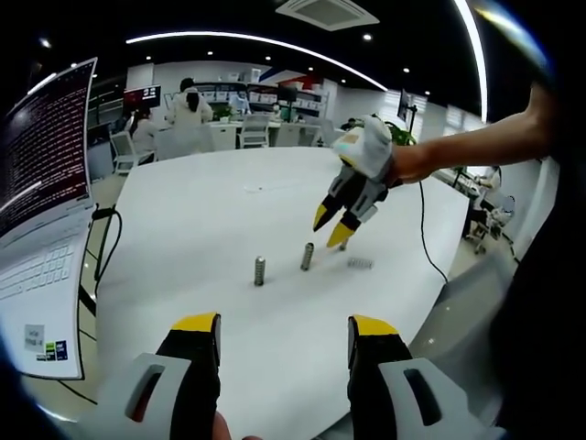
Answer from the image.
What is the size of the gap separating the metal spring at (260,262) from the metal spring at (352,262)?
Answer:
178 mm
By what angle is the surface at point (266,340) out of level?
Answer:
0 degrees
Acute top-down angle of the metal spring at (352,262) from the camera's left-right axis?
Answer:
5 degrees
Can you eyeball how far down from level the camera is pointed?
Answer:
32 degrees
